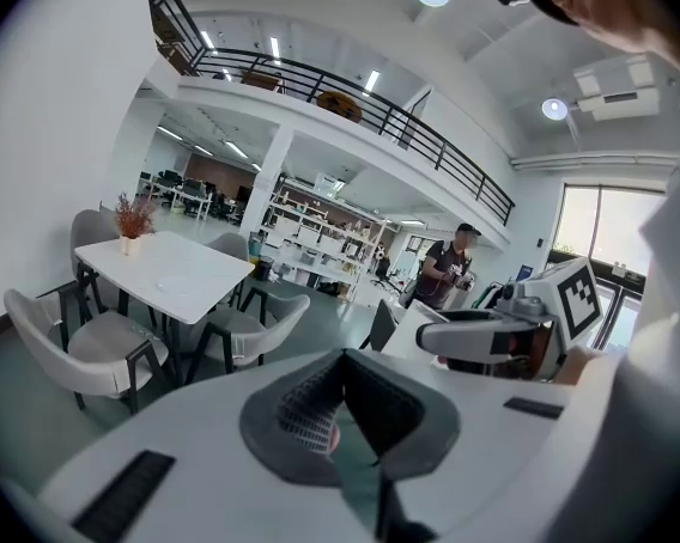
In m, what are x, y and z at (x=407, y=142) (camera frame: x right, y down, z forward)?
(1.241, -2.342, 2.727)

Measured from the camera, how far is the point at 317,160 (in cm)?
382.0

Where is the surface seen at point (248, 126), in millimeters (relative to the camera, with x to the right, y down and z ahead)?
(-1978, -3086, 2940)

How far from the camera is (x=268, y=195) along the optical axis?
2.523 meters

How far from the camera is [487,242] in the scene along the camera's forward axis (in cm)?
360.3

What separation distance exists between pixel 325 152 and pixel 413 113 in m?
2.412

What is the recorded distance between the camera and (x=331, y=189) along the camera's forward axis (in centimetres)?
277.2

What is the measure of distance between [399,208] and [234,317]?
5.196 m

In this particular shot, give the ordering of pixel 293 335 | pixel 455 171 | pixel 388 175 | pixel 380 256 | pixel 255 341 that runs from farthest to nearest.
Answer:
pixel 380 256 > pixel 455 171 > pixel 388 175 > pixel 293 335 > pixel 255 341

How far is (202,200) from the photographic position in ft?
14.783

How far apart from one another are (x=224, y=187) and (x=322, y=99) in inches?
186.22

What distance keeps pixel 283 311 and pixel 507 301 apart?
1029mm

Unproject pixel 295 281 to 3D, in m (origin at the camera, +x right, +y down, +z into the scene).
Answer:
(-0.843, 0.196, 3.345)

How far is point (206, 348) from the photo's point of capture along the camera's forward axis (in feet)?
2.287

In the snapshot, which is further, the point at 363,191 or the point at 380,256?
the point at 380,256

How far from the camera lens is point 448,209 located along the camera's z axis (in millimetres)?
3074

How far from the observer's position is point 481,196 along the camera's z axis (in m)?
3.268

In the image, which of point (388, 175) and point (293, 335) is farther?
point (388, 175)

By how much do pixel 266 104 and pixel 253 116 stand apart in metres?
0.277

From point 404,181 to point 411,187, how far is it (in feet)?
0.594

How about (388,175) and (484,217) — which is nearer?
(388,175)

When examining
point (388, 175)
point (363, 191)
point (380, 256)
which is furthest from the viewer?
point (380, 256)

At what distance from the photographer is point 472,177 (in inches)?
122.83
